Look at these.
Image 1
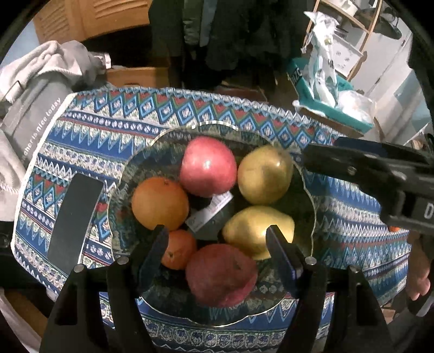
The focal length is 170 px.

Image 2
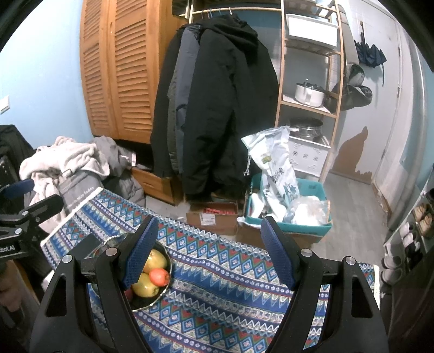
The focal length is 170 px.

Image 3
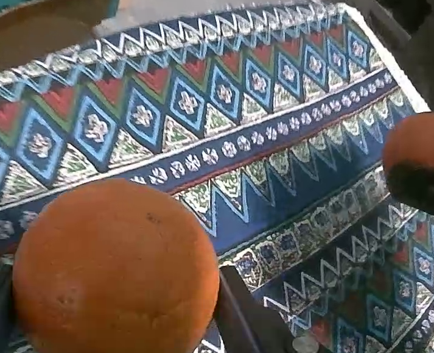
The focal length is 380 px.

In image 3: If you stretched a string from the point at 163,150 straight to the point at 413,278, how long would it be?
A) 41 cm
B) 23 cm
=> B)
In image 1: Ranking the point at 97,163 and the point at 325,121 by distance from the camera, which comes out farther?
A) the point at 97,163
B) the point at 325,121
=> B)
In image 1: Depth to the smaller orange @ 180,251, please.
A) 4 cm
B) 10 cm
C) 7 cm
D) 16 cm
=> D)
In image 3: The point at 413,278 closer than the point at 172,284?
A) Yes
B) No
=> B)
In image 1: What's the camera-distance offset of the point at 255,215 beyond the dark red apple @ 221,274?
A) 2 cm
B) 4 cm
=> B)
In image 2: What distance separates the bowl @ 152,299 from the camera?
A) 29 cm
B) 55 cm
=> A)
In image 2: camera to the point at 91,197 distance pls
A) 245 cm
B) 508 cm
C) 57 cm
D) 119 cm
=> C)
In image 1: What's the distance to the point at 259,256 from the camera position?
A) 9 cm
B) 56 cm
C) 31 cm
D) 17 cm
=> D)
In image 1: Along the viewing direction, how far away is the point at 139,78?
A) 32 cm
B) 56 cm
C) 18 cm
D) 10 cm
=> B)
